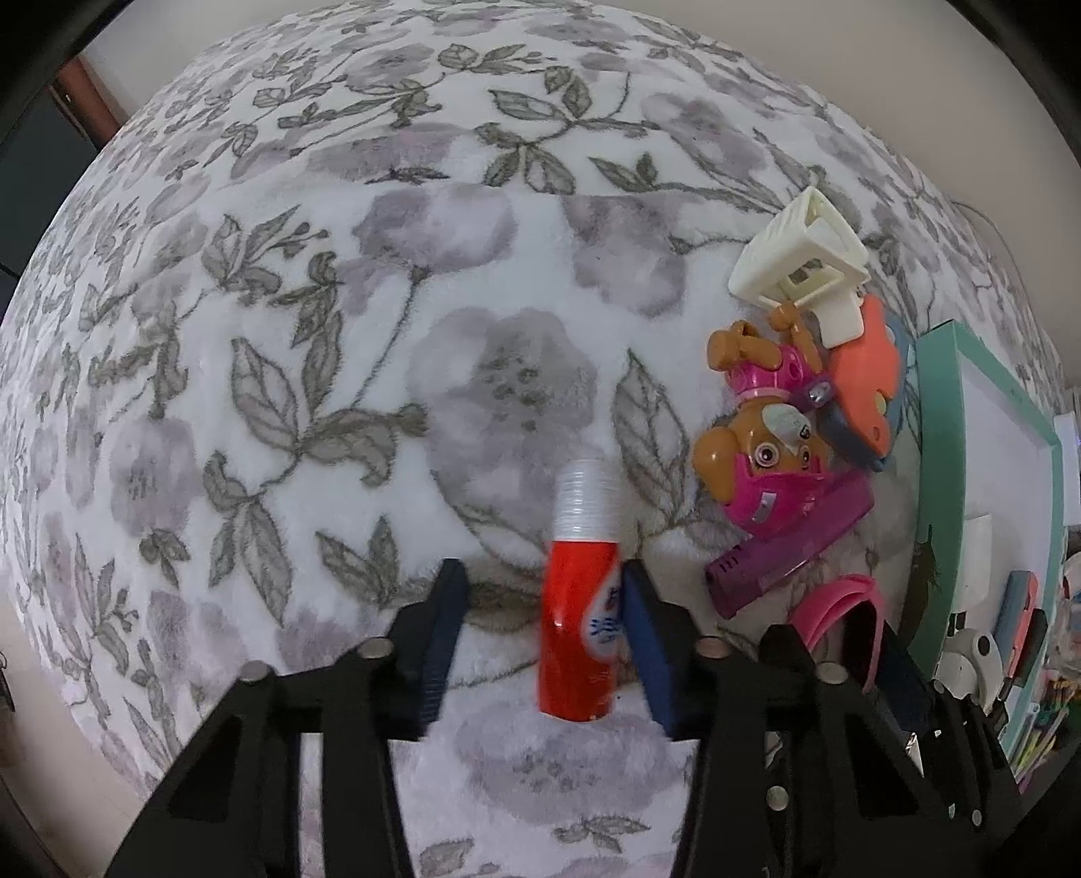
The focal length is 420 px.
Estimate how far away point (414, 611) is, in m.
0.091
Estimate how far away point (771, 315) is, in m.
0.123
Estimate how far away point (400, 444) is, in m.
0.131
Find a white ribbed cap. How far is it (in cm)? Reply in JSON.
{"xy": [588, 503], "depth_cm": 11.6}
